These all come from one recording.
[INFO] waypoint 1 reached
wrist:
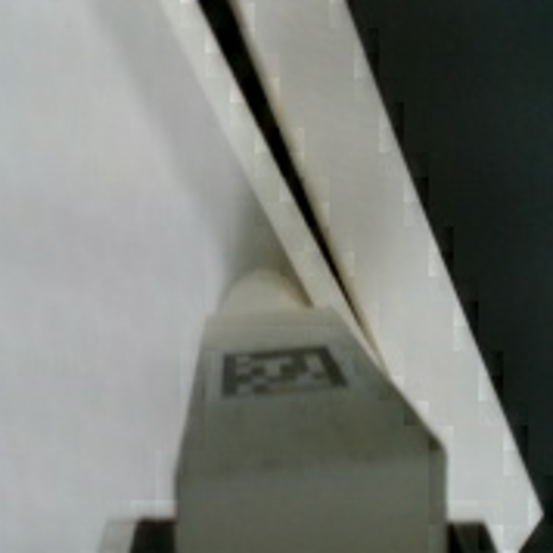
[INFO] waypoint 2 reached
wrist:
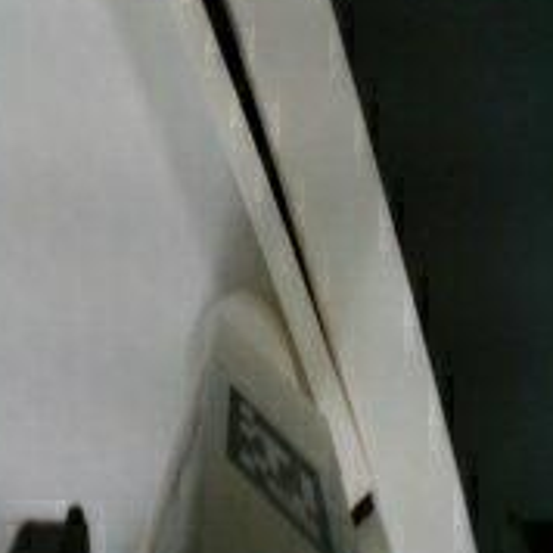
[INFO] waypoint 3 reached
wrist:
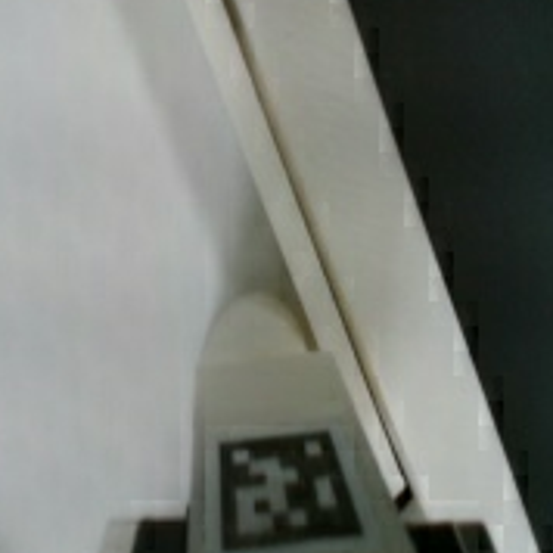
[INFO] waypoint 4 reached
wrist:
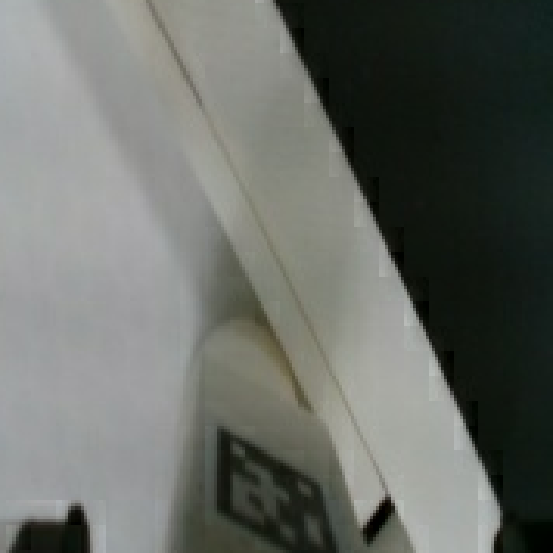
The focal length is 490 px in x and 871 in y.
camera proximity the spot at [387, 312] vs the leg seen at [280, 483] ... the leg seen at [280, 483]
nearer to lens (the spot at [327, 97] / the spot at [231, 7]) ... the spot at [231, 7]
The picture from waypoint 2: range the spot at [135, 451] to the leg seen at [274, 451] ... 0.07 m
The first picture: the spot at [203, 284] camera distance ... 0.15 m
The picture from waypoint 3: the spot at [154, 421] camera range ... 0.14 m
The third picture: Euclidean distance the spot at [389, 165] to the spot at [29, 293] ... 0.10 m
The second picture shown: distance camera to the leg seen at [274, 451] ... 0.09 m
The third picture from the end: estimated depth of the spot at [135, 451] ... 0.15 m
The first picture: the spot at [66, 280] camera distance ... 0.14 m
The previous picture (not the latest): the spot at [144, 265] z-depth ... 0.14 m
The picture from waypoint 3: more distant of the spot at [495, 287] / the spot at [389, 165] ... the spot at [495, 287]
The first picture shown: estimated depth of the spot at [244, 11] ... 0.11 m
